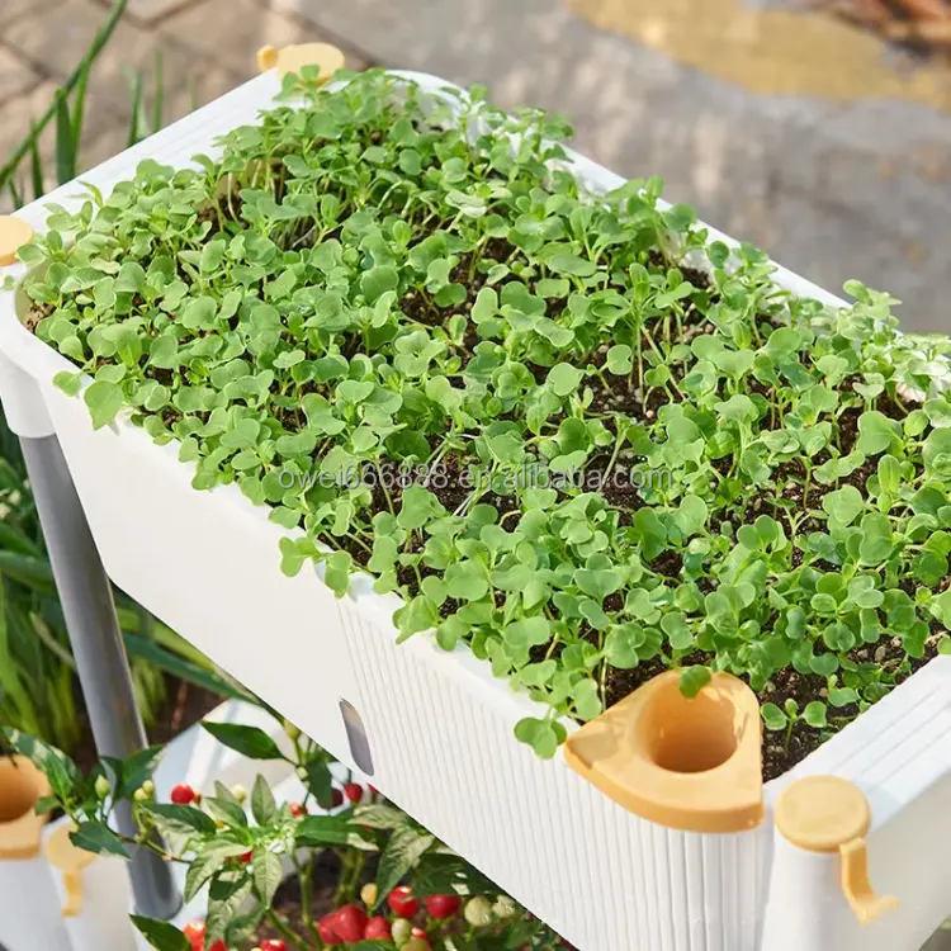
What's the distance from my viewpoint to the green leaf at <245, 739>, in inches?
approximately 51.9 inches
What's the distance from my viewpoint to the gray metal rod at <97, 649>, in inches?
approximately 53.3 inches
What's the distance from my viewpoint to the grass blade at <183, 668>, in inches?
approximately 60.0 inches
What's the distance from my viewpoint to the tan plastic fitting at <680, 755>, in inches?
approximately 41.5 inches
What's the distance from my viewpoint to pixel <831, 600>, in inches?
approximately 41.6 inches
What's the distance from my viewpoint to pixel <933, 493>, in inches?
approximately 42.7 inches
